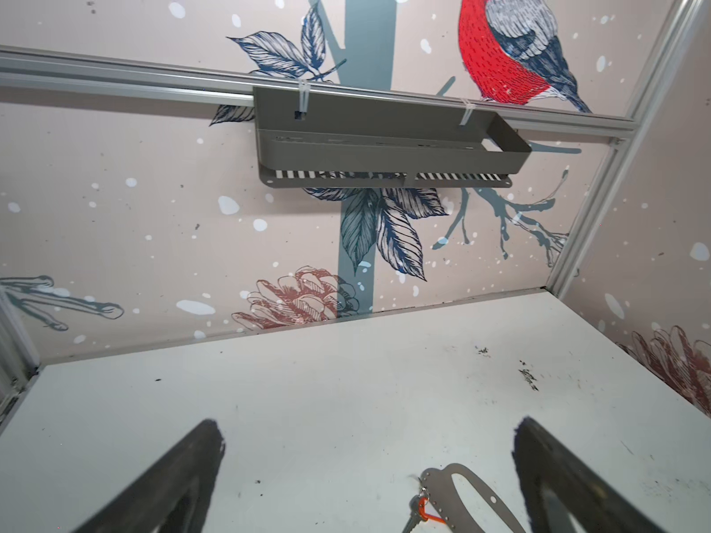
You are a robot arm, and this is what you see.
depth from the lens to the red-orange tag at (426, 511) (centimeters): 39
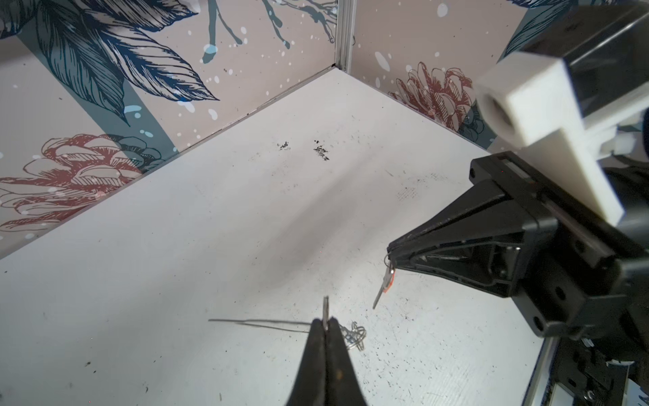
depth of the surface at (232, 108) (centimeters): 60
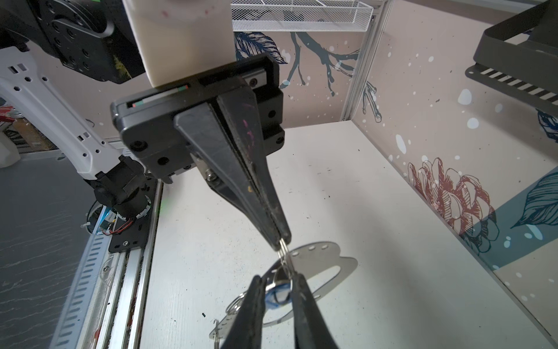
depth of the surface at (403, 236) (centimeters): 48
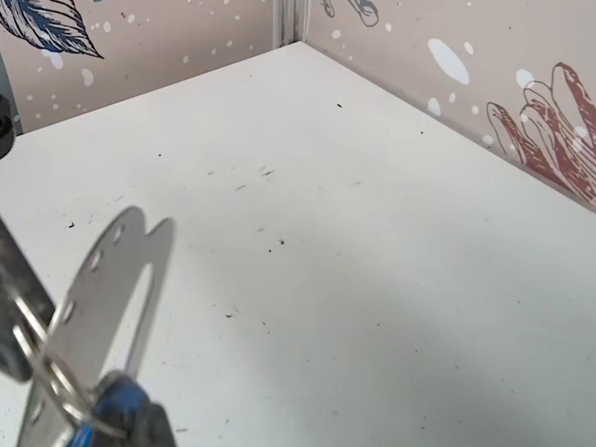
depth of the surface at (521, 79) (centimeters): 64
